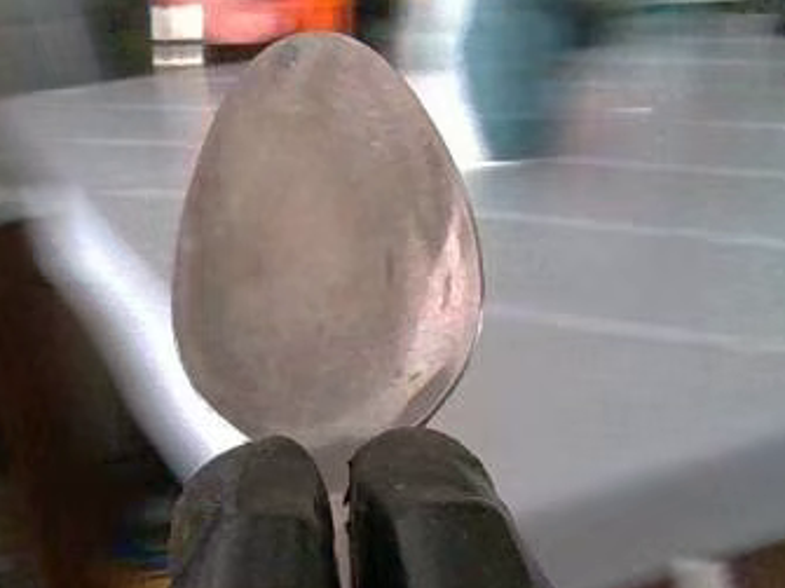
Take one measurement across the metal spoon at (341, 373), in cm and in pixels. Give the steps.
Actual size ≈ 3.9 cm
Opposite edges: (175, 320), (438, 405)
Size in pixels = √((438 − 175)² + (405 − 320)²) = 276 px
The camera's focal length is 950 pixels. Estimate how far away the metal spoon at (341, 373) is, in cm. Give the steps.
Depth = focal length × actual size ÷ size in pixels = 950 × 3.9 ÷ 276 = 13.4 cm
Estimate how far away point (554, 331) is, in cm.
33.1
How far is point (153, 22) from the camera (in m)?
1.02
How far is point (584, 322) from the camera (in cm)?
33.4
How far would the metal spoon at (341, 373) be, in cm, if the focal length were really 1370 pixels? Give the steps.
Depth = focal length × actual size ÷ size in pixels = 1370 × 3.9 ÷ 276 = 19.4 cm
